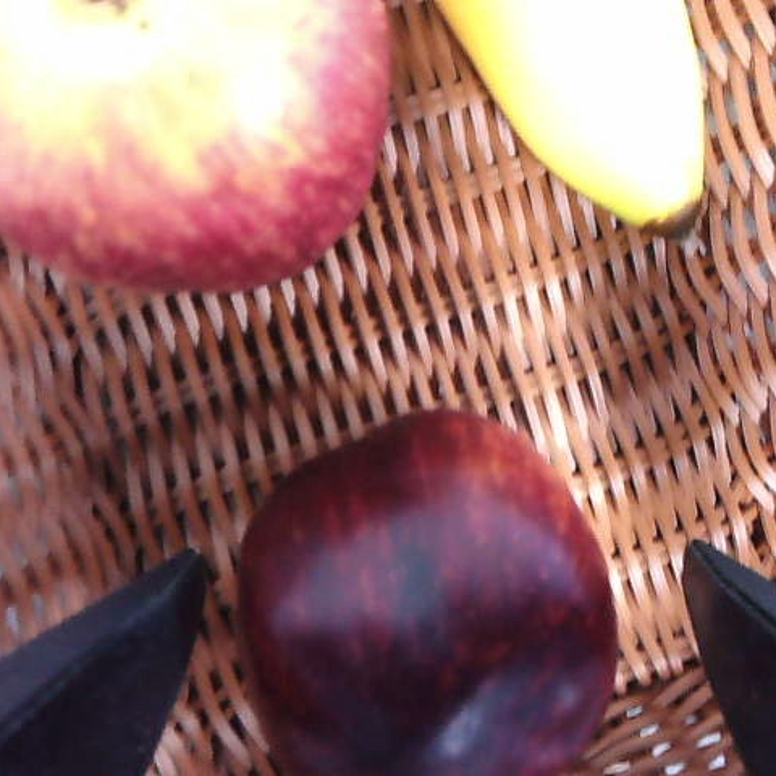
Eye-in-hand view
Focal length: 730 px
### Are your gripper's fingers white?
No, the gripper's fingers are black.

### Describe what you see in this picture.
A dark red, shiny round fruit sits between two black gripper fingers on a brown woven surface, with a red and yellow apple and a yellow fruit that looks like a banana partly in view beyond it.

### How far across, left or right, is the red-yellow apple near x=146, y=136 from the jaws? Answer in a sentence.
With respect to the gripper tips, the lateral displacement of the red-yellow apple near x=146, y=136 is 0.04m to the left.

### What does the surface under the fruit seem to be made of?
Woven wicker

